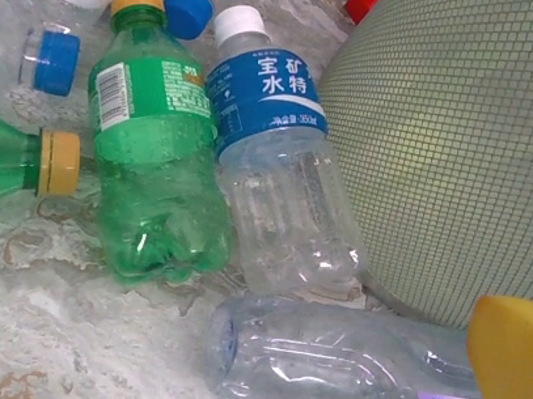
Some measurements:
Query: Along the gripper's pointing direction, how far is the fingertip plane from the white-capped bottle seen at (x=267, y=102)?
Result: 17.1 centimeters ahead.
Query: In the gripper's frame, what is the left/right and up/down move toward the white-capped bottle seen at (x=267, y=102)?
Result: Move the gripper 3.0 centimeters right and 2.4 centimeters down.
